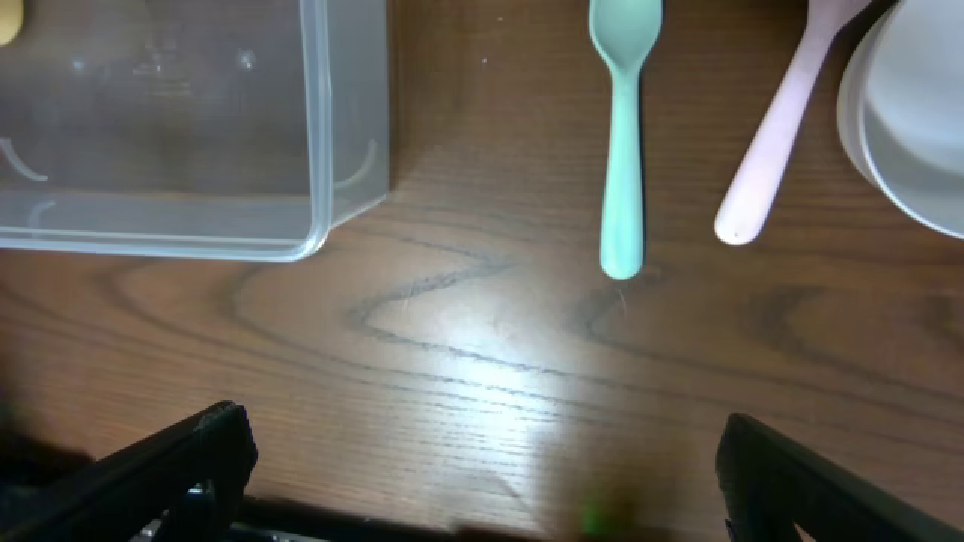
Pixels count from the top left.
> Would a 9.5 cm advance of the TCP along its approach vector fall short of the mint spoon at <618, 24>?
Yes.
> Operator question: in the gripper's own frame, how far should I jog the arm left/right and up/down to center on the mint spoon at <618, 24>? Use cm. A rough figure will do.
Move the gripper 6 cm to the right and 8 cm up.
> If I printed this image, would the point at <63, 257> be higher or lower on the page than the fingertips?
The point at <63, 257> is higher in the image.
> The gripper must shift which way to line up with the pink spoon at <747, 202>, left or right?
Confirmed: right.
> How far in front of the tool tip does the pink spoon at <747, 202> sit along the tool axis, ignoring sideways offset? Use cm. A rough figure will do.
Approximately 16 cm.
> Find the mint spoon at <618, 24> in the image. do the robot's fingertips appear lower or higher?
The robot's fingertips are lower in the image.
